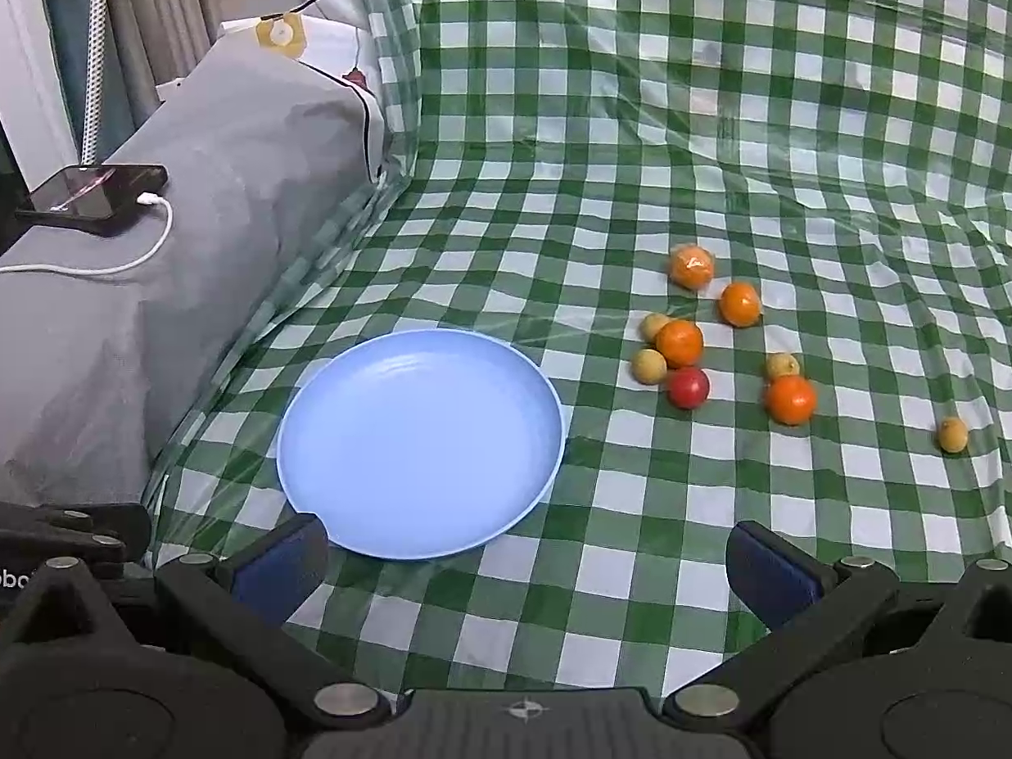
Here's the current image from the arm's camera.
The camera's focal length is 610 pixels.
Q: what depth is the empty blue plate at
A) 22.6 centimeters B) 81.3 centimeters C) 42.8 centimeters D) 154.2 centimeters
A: C) 42.8 centimeters
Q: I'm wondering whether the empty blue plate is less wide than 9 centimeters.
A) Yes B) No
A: B) No
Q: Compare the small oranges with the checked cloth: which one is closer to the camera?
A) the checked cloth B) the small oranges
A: B) the small oranges
